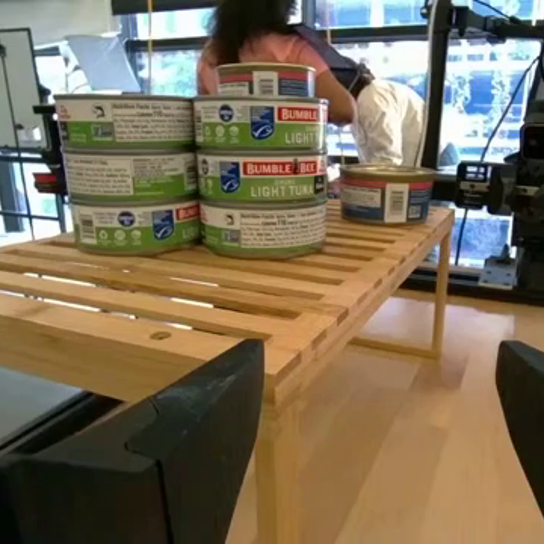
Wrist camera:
Give your best guess for how wide the green-label tuna tin at pixel (241, 123) is. Report lengths in mm.
=> Roughly 28 mm
Length of the green-label tuna tin at pixel (241, 123), in mm?
=> Roughly 78 mm
Find the depth of the green-label tuna tin at pixel (241, 123). Report lengths in mm.
=> Roughly 280 mm
